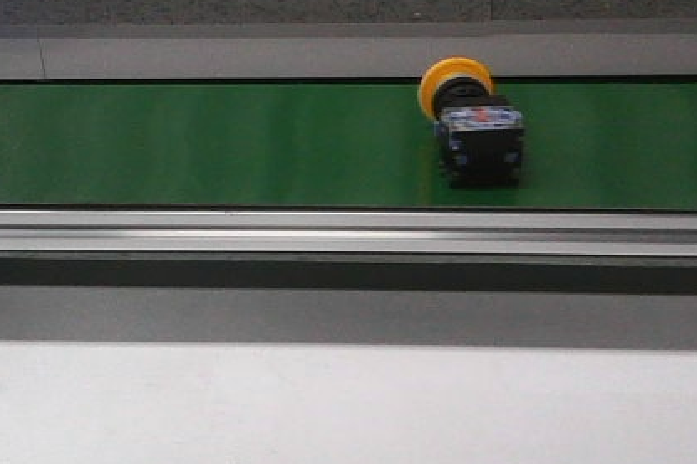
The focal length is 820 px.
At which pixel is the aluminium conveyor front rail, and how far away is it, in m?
(96, 233), 0.369 m
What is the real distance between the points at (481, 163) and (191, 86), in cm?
19.7
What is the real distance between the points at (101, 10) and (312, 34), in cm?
17.1
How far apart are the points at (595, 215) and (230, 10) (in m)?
0.40
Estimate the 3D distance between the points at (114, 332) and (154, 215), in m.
0.07
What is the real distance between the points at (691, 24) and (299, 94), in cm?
36.3
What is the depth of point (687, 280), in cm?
41.9
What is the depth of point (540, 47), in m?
0.68
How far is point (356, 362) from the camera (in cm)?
36.7
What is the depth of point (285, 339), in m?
0.38
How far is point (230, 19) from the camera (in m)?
0.67
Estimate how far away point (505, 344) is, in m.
0.38
